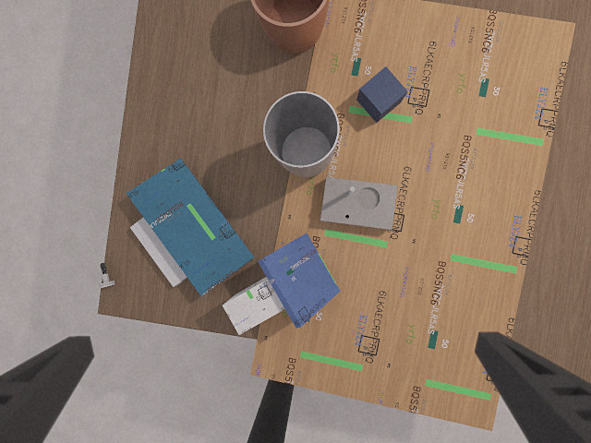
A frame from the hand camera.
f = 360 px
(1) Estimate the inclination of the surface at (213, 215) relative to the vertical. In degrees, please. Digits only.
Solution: 75
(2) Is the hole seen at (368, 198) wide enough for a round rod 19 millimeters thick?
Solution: yes
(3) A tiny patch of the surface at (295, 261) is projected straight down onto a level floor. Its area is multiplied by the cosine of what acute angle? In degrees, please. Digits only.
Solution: 53
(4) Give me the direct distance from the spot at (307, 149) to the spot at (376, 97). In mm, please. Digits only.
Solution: 106
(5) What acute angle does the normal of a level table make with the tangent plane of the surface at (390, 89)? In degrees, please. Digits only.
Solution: 90
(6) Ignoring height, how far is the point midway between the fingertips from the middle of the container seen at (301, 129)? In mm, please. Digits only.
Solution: 124
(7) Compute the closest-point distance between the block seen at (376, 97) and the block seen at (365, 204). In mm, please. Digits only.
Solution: 80
